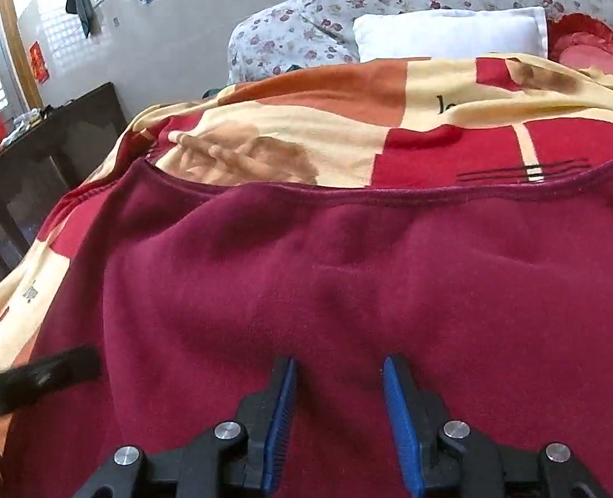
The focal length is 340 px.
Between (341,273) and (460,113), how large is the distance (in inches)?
9.95

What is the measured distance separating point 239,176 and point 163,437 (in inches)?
8.37

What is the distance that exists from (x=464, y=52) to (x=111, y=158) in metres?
0.63

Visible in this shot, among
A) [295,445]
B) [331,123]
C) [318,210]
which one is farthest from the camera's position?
[331,123]

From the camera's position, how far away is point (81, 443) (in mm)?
120

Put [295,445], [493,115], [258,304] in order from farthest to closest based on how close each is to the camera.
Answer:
[493,115] > [258,304] > [295,445]

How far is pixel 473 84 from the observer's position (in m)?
0.30

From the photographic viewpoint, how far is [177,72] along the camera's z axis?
1259 mm

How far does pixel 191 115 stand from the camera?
43.7 cm

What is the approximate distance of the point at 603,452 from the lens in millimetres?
63

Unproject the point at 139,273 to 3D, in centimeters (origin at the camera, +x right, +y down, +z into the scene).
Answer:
(-9.1, 1.2, 16.9)

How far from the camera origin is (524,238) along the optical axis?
121 mm

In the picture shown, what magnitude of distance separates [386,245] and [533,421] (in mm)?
90

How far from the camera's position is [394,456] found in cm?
9.2

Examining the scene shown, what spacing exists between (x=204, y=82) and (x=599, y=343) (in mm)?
1471

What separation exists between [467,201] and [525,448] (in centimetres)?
10.5

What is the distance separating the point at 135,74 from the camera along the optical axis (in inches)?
52.27

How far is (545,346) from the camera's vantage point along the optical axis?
0.297 ft

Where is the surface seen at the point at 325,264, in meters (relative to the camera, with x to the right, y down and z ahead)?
(0.008, 0.006, 0.139)

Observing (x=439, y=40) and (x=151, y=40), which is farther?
(x=151, y=40)

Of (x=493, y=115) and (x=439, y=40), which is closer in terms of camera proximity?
(x=493, y=115)

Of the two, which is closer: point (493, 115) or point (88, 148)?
point (493, 115)

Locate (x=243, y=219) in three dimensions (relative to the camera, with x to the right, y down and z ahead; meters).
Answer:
(-0.031, -0.014, 0.162)
